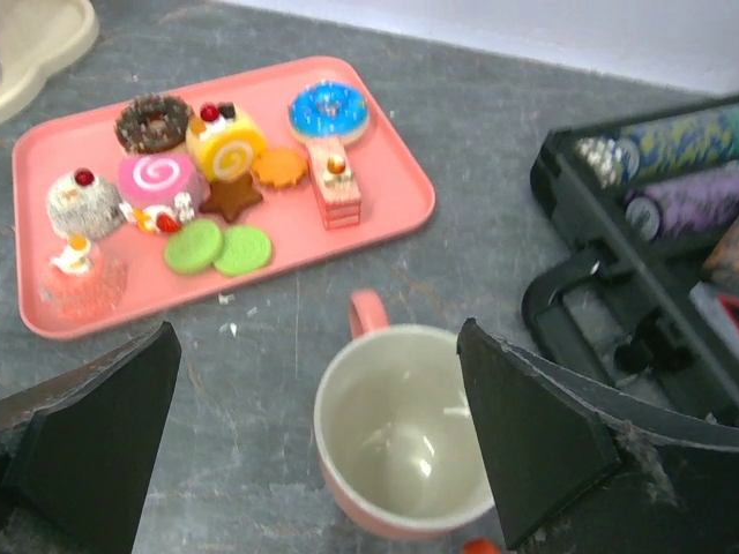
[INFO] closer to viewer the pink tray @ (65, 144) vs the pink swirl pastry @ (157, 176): pink swirl pastry
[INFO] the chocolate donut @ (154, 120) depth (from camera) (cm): 42
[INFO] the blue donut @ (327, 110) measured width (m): 0.06
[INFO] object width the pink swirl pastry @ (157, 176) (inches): 2
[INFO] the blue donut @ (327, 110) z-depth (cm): 41
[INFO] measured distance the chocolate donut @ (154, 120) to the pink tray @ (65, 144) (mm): 85
